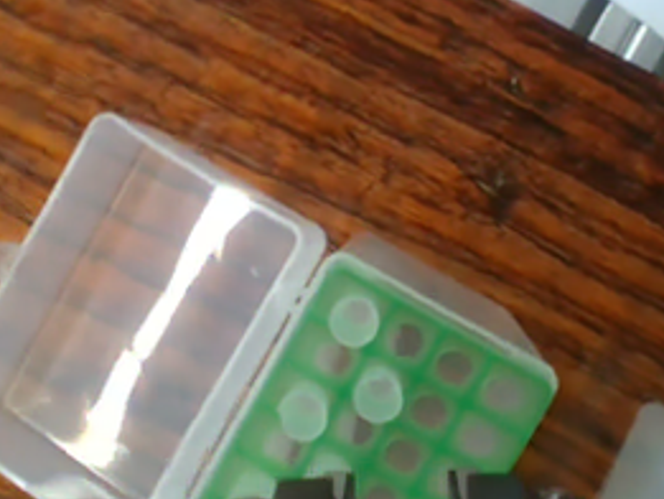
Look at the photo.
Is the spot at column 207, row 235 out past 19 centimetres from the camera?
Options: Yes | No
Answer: Yes
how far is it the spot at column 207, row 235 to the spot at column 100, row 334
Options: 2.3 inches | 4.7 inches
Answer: 2.3 inches
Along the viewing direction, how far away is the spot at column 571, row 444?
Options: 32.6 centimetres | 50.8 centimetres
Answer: 50.8 centimetres
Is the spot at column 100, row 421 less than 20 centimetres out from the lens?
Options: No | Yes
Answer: No
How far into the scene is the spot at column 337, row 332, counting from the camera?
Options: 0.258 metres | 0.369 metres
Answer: 0.369 metres
